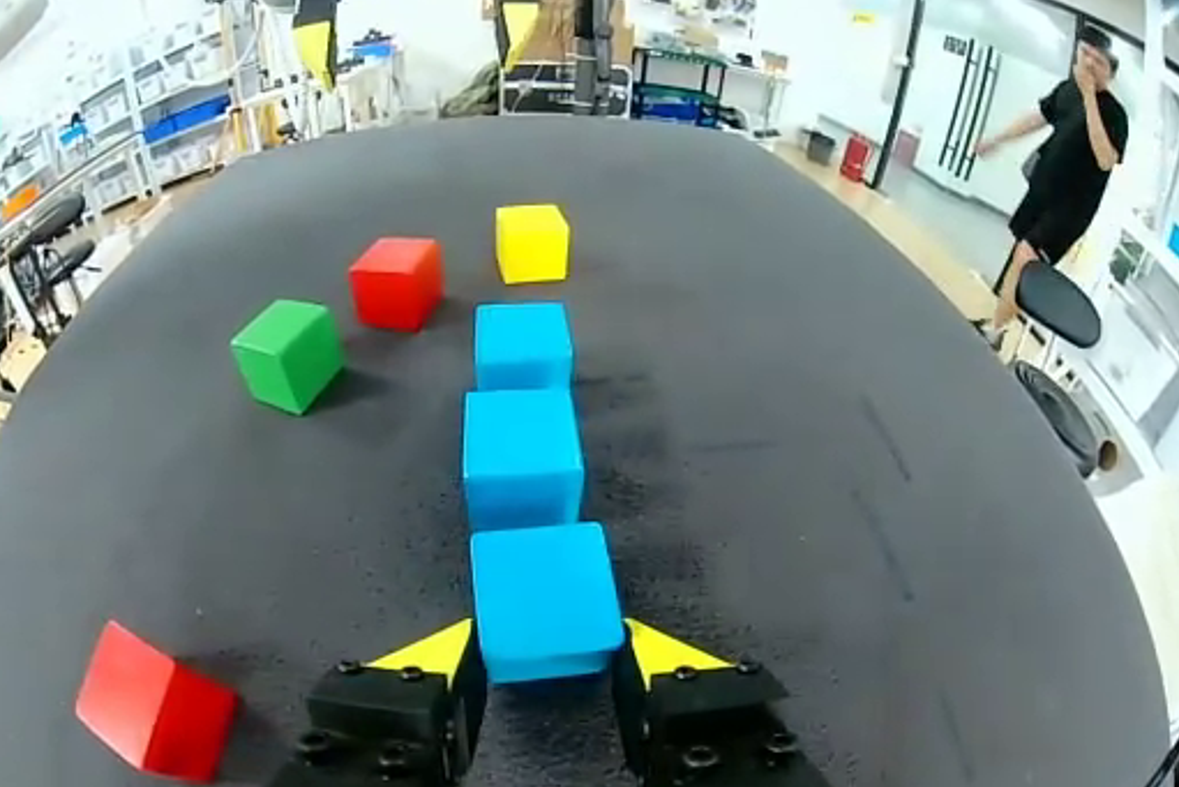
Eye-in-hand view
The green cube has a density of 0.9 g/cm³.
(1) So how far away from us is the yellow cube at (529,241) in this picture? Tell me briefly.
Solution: Its depth is about 8.3in.
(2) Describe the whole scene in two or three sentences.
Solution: Several brightly coloured cubes sit on a dark tabletop, with a black and yellow gripper reaching in from the bottom edge. Around the table is a bright room with shelves of bins on the left, and a person dressed in black on the right near a glass door.
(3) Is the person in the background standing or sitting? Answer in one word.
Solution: Standing
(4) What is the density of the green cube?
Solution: The green cube has a density of 0.9 g/cm³.
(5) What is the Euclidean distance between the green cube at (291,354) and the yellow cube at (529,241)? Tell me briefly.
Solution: Roughly 4.7in in a straight line.
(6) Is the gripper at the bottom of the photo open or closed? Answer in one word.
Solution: Open
